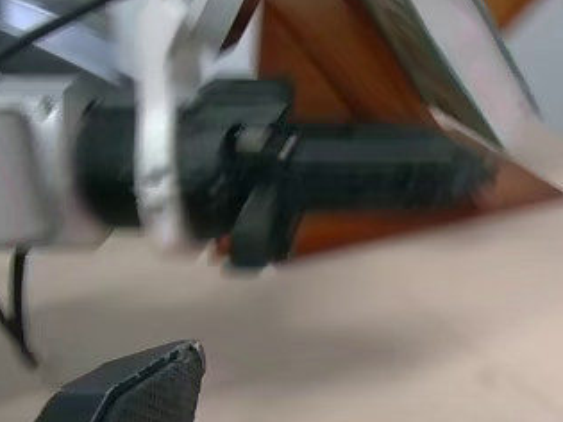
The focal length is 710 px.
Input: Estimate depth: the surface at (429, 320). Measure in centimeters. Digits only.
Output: 38.5
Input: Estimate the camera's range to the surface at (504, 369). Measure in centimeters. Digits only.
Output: 34.9
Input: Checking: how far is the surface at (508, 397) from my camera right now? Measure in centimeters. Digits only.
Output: 32.7
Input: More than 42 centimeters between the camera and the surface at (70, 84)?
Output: No.
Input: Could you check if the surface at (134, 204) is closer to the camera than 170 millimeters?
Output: No.
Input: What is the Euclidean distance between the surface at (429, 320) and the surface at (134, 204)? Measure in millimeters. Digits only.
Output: 191
